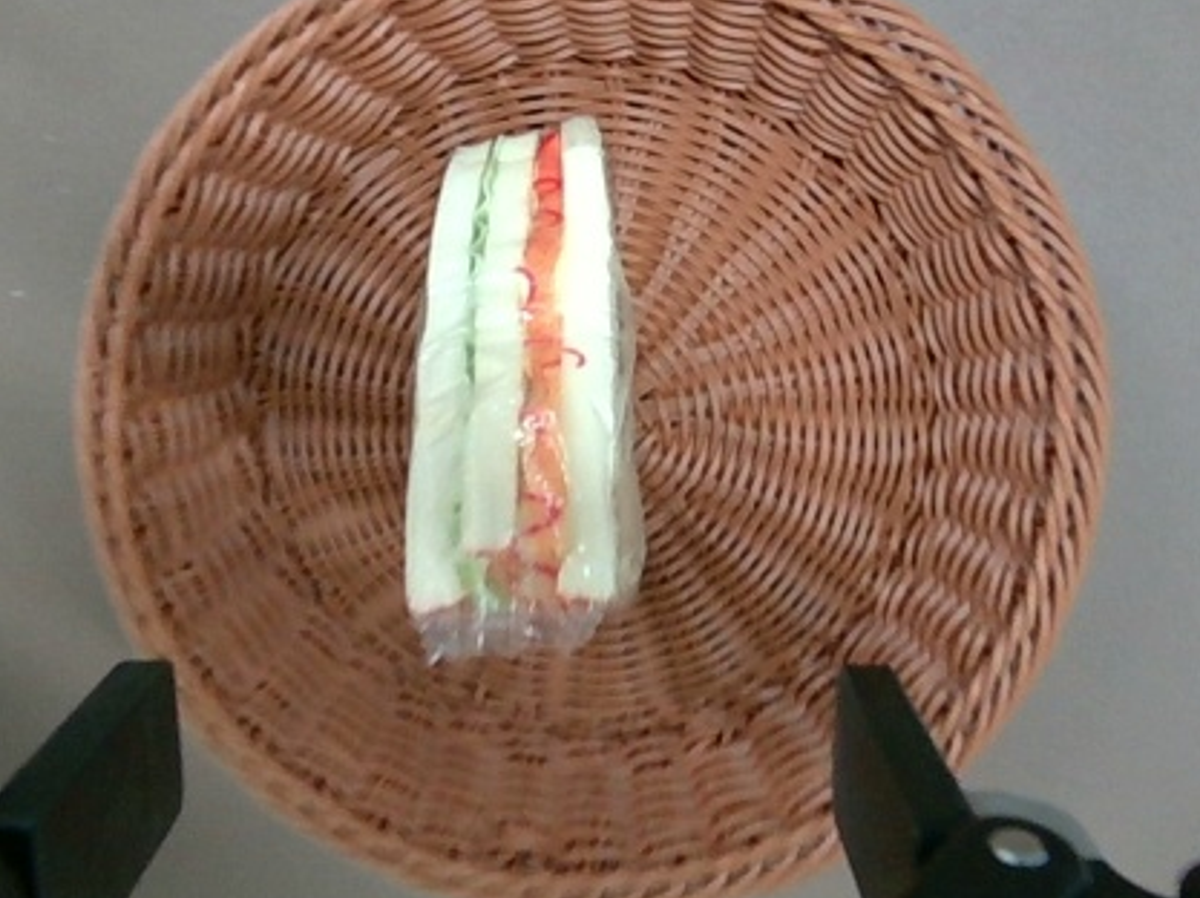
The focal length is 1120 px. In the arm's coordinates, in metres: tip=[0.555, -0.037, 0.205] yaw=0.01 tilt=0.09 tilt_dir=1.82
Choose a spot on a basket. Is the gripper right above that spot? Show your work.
Basket: at (873, 378)
Spot straight below the gripper: (549, 524)
Offset right in the picture ≈ 0.095 m
Offset up in the picture ≈ 0.018 m
Picture right, in the arm's axes = (cos(yaw), sin(yaw)) = (cos(0.01), sin(0.01)) = (1.000, 0.010)
Picture up, in the arm's axes = (-sin(yaw), cos(yaw)) = (-0.010, 1.000)
Move = offset right * picture right + offset up * picture up = 0.095 * (1.000, 0.010) + 0.018 * (-0.010, 1.000) = (0.095, 0.019) m
Goal = tip + move = (0.555, -0.037) + (0.095, 0.019) = (0.650, -0.018) m
Distance to move = sqrt(0.095^2 + 0.019^2) = 0.097 m
Lined up (within 0.02 m)? 0.097 >= 0.02, so no
